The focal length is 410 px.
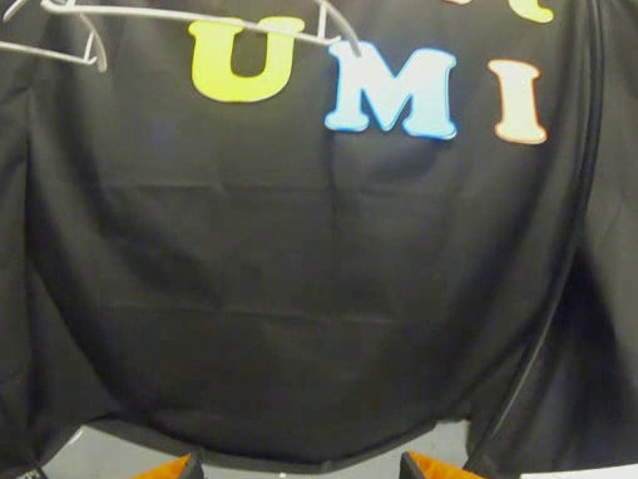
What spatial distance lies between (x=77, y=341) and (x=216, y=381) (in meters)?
0.49

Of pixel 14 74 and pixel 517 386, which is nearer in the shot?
pixel 517 386

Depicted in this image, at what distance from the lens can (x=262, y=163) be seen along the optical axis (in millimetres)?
1012

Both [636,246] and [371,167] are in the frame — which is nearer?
[636,246]

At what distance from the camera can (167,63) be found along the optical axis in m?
0.95

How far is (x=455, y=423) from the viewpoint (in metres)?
1.29

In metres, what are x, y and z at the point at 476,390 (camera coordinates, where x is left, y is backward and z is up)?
(-0.550, -1.218, -0.573)

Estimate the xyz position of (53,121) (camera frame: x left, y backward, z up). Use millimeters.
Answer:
(764, -948, 417)

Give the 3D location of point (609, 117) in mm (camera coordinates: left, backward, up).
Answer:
(-816, -872, 415)

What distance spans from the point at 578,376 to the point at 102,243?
4.511 feet

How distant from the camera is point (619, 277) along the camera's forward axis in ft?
2.52

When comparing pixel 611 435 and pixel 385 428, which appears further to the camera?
pixel 385 428

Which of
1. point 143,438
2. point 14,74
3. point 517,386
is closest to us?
point 517,386

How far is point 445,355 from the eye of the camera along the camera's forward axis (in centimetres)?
120.0

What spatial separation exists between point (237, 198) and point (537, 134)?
868mm

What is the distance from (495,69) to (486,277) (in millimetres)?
695

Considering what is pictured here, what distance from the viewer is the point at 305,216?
1.04 metres

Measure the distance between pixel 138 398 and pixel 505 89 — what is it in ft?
5.08

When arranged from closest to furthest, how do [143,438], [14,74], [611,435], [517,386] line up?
[517,386] → [611,435] → [14,74] → [143,438]

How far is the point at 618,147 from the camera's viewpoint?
83.7 cm

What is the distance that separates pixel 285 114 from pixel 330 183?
0.773ft

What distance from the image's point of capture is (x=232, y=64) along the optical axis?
97.2 cm

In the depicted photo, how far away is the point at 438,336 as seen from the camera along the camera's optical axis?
1.17 m
